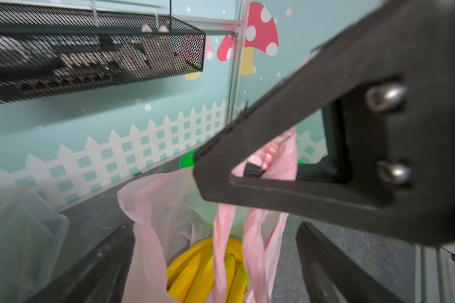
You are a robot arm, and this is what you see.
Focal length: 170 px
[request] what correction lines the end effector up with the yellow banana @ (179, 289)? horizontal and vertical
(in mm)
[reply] Left 57 mm; down 231 mm
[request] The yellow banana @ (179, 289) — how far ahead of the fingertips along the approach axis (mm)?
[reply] 85 mm
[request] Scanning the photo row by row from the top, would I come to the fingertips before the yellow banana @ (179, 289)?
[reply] Yes
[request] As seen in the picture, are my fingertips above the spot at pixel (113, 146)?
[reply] No
